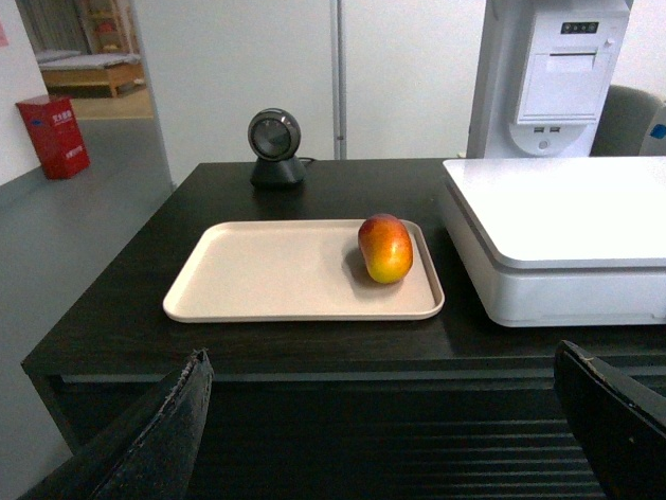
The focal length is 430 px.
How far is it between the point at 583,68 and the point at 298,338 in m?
0.529

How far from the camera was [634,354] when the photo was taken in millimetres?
376

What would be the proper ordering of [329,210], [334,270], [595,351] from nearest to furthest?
[595,351] < [334,270] < [329,210]

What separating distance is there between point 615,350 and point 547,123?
14.37 inches

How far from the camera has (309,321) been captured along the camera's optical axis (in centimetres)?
43.7

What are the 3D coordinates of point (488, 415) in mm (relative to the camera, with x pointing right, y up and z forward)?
(152, -162, 406)

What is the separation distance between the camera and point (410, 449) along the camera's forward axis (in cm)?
42.9

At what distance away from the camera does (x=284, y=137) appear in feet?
2.397

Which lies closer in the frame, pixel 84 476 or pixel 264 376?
pixel 84 476

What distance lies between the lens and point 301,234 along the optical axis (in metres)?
0.599

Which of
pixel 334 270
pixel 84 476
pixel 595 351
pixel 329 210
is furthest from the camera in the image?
pixel 329 210

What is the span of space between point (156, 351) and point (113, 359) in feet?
0.126

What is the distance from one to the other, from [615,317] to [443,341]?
15.8 cm

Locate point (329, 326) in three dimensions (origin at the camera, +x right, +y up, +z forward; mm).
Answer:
(-3, -77, 428)

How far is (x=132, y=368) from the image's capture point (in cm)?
39.7

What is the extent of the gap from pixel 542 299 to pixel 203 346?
0.319 meters

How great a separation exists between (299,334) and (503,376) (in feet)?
0.651

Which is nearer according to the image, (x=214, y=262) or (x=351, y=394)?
(x=351, y=394)

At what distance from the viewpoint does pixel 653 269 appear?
0.367 metres

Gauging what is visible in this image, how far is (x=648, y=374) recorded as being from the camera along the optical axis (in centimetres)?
37.9

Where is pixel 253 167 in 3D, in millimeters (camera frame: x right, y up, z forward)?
(-157, 164, 854)

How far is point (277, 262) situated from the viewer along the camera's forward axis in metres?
0.535

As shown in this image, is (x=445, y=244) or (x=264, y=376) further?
(x=445, y=244)
